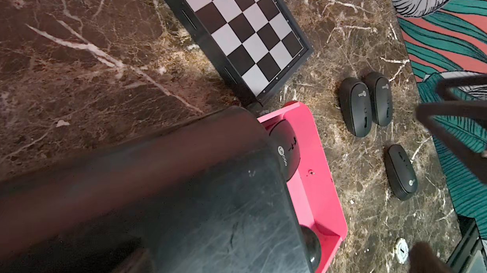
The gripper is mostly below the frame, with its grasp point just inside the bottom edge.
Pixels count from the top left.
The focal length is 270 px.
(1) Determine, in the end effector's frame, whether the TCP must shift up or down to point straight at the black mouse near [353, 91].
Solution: down
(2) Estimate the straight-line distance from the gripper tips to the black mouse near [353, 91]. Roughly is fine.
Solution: roughly 370 mm
